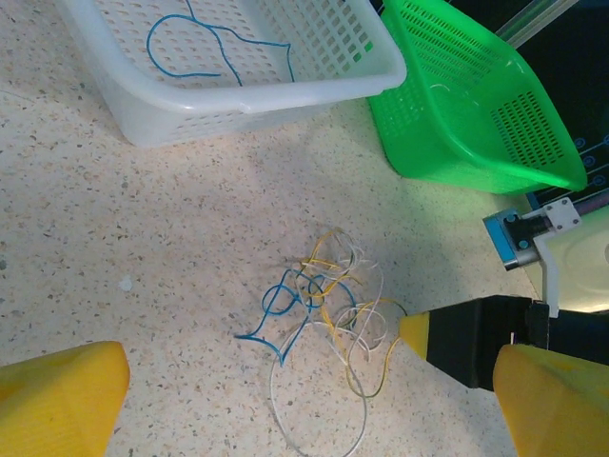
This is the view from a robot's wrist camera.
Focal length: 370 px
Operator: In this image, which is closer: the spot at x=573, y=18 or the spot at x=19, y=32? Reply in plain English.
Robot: The spot at x=19, y=32 is the nearer one.
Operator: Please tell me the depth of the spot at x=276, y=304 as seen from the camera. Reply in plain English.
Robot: It's roughly 28.6 cm from the lens.
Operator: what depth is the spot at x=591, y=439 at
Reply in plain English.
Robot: Roughly 6.3 cm from the viewpoint.
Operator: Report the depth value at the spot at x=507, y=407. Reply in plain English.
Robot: The depth is 8.8 cm.
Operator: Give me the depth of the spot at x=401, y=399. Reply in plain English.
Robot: Roughly 31.5 cm from the viewpoint.
